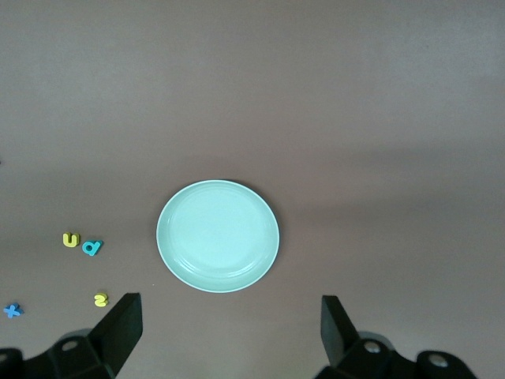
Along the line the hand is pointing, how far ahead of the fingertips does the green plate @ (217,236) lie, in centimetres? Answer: 34.7 cm
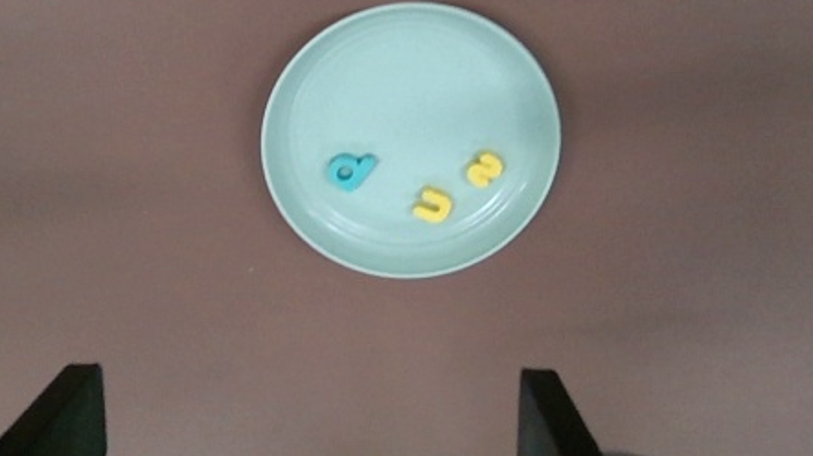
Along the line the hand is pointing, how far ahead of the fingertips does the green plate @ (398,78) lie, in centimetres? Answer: 32.1 cm
